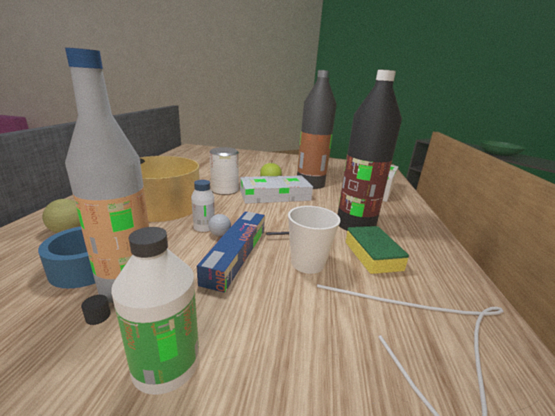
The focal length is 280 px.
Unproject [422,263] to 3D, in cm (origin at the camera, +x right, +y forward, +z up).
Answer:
(26.3, 51.5, -10.0)

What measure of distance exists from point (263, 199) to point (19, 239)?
474mm

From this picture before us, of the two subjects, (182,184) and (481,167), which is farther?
(481,167)

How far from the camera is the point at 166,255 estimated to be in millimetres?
249

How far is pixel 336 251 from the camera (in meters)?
0.532

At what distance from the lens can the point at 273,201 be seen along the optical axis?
28.26 inches

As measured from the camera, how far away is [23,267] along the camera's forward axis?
17.10 inches

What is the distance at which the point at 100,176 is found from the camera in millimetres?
309

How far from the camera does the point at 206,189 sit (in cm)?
53.9

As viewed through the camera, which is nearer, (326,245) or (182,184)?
(326,245)

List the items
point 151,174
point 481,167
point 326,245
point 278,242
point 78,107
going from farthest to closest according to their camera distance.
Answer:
point 481,167 → point 151,174 → point 278,242 → point 326,245 → point 78,107

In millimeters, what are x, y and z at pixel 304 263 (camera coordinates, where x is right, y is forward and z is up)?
(43, 457, -90)

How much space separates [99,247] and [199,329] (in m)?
0.157

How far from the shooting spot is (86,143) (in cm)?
30.2

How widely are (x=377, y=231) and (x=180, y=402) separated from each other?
1.361 ft

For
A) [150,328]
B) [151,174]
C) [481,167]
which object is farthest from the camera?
[481,167]

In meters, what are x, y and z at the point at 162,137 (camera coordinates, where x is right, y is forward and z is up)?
(-0.441, 1.094, 0.271)

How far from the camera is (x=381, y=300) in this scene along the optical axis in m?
0.415

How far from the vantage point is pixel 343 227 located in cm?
61.2

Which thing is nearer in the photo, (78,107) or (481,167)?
(78,107)

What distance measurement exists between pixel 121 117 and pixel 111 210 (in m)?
0.652

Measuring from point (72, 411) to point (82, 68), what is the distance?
326 mm

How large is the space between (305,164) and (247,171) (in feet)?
0.731
